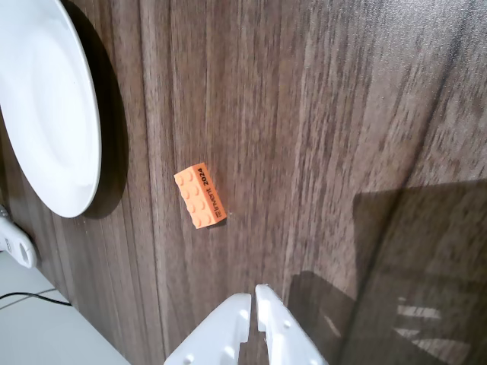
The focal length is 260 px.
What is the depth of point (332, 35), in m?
0.100
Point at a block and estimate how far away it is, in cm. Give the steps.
Location: (200, 195)
Endpoints: (188, 167), (212, 224)
Size in the image = √((212 - 188)² + (224 - 167)²) = 62 px
Actual size ≈ 3.6 cm
Distance from the camera = focal length · actual size / size in the image = 260 · 3.6 / 62 = 15.1 cm
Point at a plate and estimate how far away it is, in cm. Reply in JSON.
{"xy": [47, 106], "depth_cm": 24.8}
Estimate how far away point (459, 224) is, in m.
0.090
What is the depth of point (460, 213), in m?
0.090
